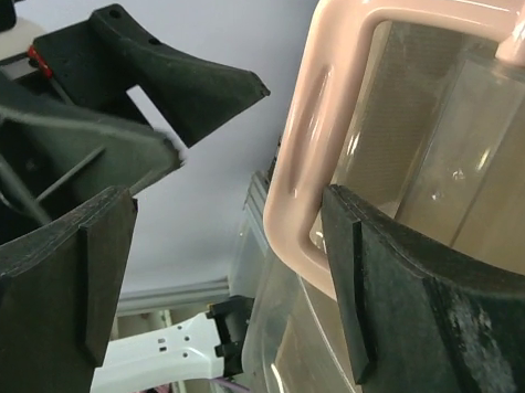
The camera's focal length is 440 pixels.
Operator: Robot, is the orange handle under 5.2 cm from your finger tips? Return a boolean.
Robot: false
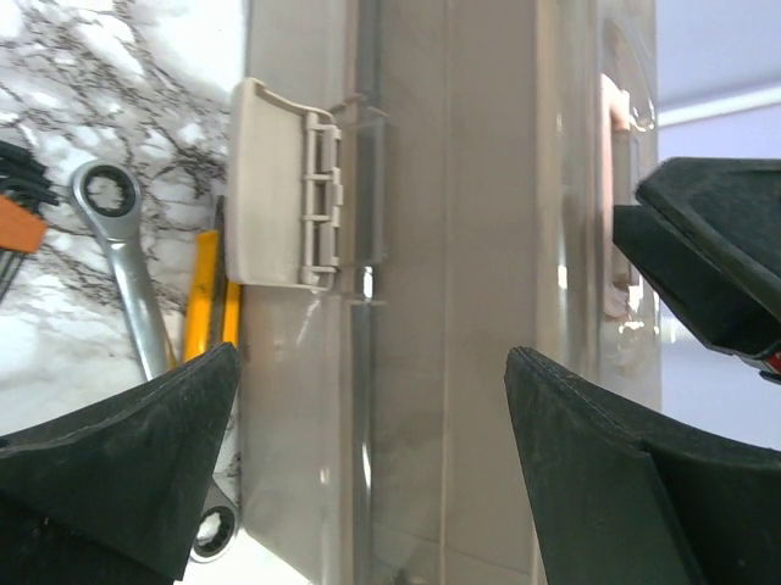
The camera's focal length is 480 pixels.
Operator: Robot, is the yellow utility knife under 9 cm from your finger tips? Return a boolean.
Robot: false
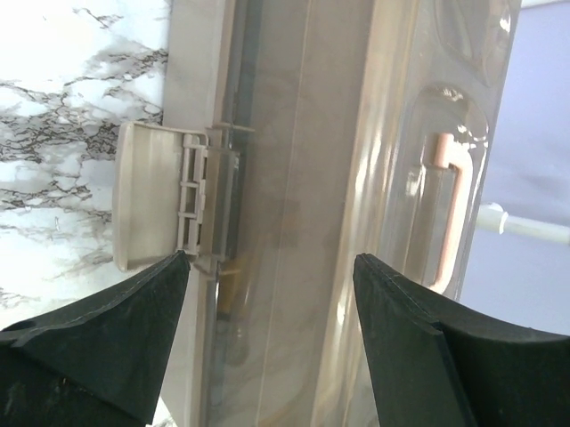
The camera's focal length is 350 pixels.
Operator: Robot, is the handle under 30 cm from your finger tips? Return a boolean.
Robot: true
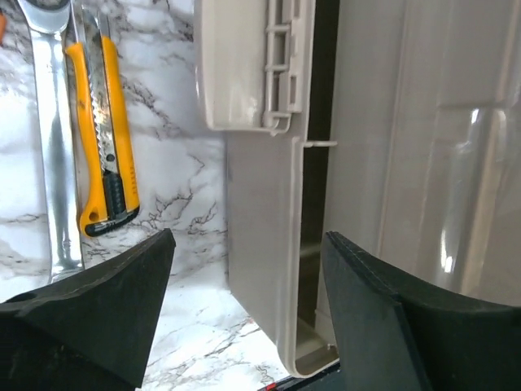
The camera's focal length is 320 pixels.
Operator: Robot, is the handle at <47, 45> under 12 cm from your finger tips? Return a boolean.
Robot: false
